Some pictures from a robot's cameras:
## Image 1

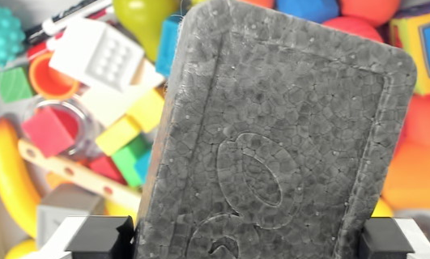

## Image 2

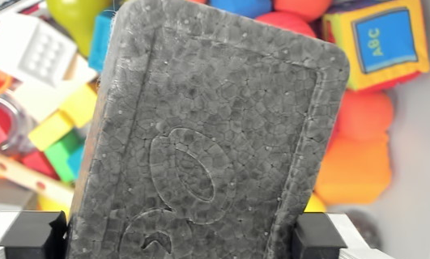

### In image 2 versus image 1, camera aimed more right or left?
right

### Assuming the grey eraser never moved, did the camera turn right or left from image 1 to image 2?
right

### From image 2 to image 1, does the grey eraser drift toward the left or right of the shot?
right

